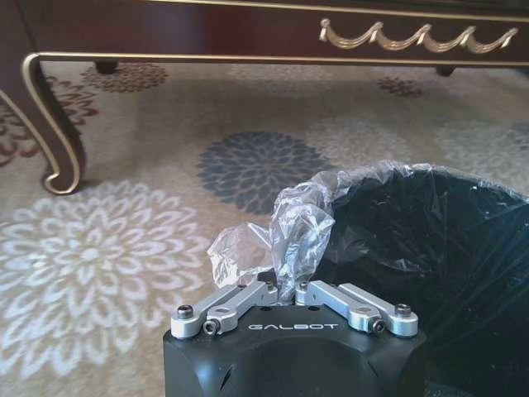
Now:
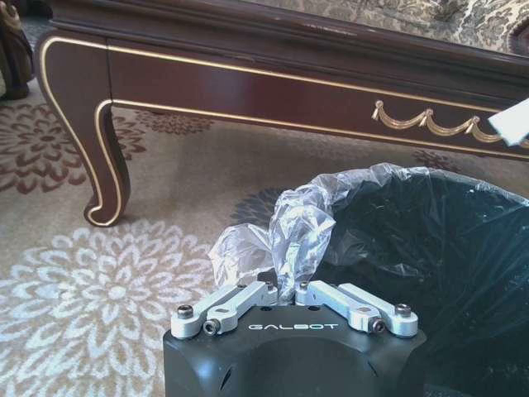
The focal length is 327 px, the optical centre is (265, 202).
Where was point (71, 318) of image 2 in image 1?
[47, 284]
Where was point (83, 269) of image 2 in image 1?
[51, 237]
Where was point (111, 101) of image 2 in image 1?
[38, 54]
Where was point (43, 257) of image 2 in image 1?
[6, 232]
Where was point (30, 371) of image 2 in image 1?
[13, 338]
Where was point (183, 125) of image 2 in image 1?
[135, 82]
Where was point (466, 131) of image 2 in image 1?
[418, 42]
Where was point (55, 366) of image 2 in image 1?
[38, 330]
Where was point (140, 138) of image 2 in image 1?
[91, 101]
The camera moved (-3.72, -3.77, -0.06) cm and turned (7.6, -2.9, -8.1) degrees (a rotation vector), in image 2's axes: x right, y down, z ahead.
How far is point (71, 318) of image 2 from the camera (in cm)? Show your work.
In image 1: (47, 284)
Lens distortion: small
With the camera's turn undone = (47, 284) rotated by (-7.6, 2.9, 8.1) degrees = (51, 297)
Disparity in y = 297 − 318 = -21 px
Pixels from centre = 297 − 202 = 95 px
Depth = (focal length × move down − pixels from centre × move ahead) ÷ disparity = (327 × (-3.77) − 95 × (-0.06)) ÷ (-21) = (-1232.79 − (-5.7)) ÷ (-21) = -1227.09 ÷ (-21) = 58.4 cm
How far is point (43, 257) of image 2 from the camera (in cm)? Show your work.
In image 1: (6, 232)
Lens distortion: small
With the camera's turn undone = (6, 232) rotated by (-7.6, 2.9, 8.1) degrees = (24, 239)
Disparity in x = 24 − 43 = -19 px
Pixels from centre = 24 − 265 = -241 px
Depth = (focal length × move right − pixels from centre × move ahead) ÷ disparity = (327 × (-3.72) − (-241) × (-0.06)) ÷ (-19) = (-1216.44 − 14.46) ÷ (-19) = -1230.9 ÷ (-19) = 64.8 cm
